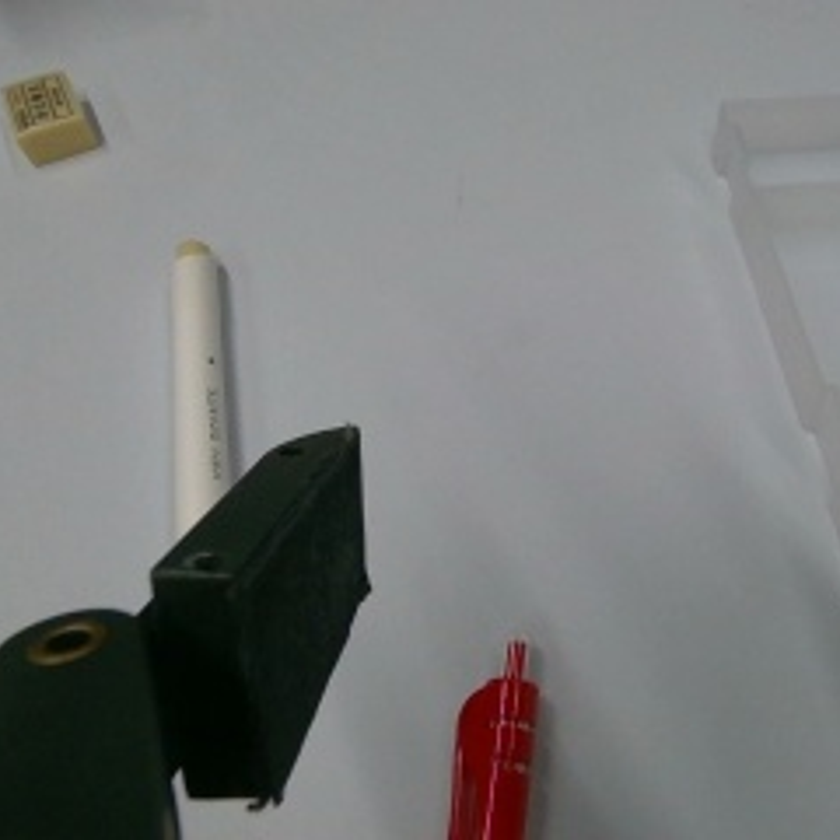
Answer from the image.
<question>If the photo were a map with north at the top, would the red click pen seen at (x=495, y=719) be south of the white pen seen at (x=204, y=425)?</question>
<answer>yes</answer>
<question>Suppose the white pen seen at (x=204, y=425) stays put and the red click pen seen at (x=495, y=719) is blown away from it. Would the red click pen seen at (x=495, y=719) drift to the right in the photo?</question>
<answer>yes</answer>
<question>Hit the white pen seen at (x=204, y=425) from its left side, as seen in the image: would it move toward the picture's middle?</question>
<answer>yes</answer>
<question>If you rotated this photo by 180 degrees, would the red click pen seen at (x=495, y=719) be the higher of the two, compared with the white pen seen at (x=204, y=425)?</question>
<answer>yes</answer>
